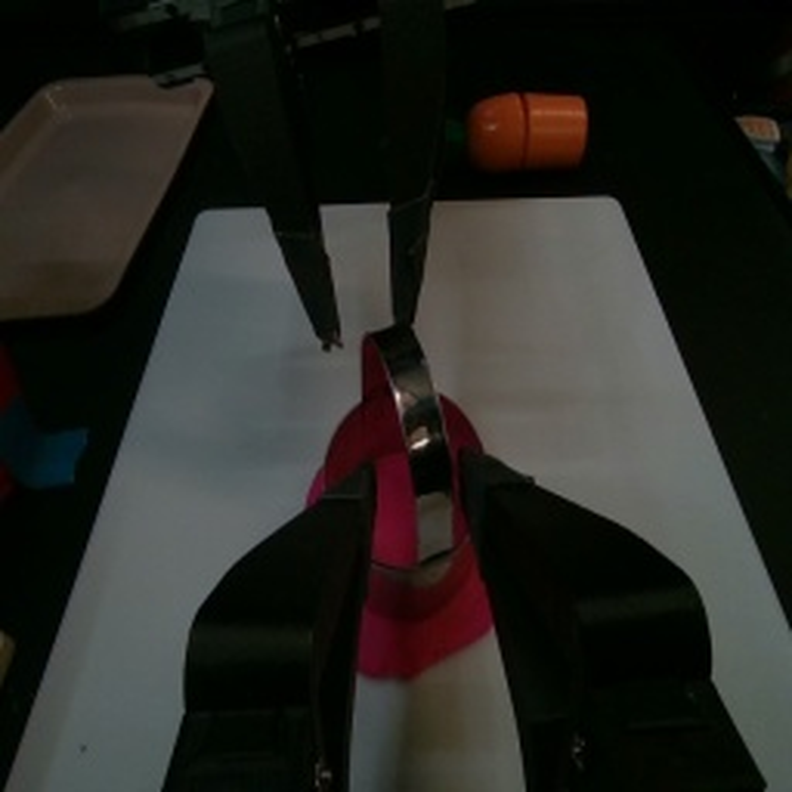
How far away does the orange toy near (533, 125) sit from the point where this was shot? 28.9 centimeters
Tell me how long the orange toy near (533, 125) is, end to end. 7.2 centimeters
